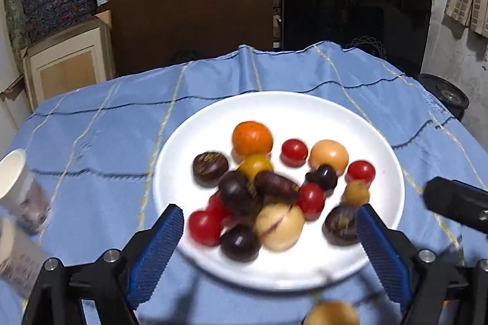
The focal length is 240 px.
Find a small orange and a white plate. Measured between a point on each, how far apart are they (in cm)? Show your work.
Small orange: pixel (252, 138), depth: about 24.3 cm
White plate: pixel (312, 263), depth: about 18.1 cm
Offset across the image: about 12.0 cm
Depth offset = 24.3 - 18.1 = 6.2 cm
Total distance = sqrt(offset across the image^2 + depth offset^2) = sqrt(12.0^2 + 6.2^2) = 13.5 cm
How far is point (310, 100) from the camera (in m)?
0.323
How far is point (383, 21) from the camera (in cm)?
110.0
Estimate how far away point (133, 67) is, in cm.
103.6
